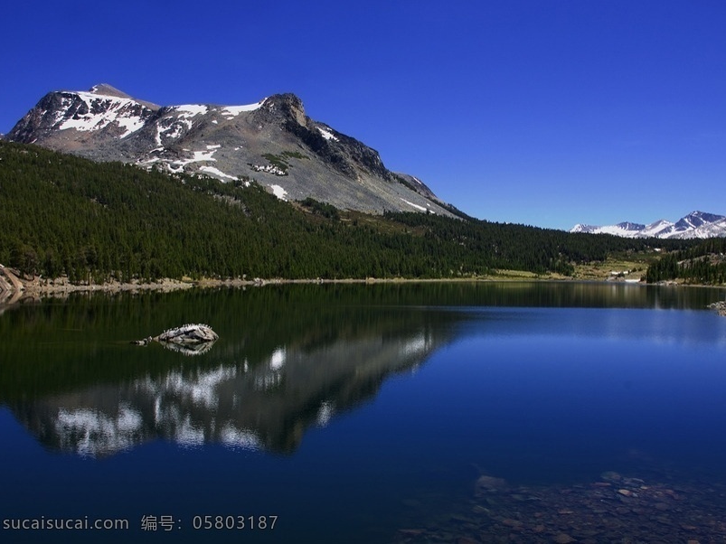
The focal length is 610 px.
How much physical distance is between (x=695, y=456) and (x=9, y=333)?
5064 centimetres

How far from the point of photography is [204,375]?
120ft

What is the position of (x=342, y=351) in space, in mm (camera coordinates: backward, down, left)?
(-47450, 6240, 1596)

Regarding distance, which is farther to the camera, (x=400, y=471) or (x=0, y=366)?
(x=0, y=366)

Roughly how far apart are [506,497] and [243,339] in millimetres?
36549

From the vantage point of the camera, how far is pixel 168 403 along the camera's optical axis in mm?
29755

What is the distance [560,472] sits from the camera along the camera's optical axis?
20727 mm

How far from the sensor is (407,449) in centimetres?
2330

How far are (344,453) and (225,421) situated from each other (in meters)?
6.62

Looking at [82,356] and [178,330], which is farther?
[178,330]

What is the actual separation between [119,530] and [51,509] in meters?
2.69

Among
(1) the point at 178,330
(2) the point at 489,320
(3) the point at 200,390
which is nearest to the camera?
(3) the point at 200,390

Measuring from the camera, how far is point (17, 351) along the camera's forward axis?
4279cm

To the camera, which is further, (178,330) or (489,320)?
(489,320)

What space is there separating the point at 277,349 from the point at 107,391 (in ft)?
55.2

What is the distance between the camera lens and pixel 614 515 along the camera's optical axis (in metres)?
16.9

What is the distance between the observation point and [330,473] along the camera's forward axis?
20.6m

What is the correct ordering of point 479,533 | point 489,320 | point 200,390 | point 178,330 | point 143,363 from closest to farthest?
point 479,533 → point 200,390 → point 143,363 → point 178,330 → point 489,320

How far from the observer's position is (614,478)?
20.1 meters

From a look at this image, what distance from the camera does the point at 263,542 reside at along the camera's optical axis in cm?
1579

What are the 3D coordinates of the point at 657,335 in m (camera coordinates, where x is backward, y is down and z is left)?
(-61.06, 6.51, -30.04)

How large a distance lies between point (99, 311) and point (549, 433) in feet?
196

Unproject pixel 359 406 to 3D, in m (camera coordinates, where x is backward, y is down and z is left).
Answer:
(-30.66, 6.77, 0.17)
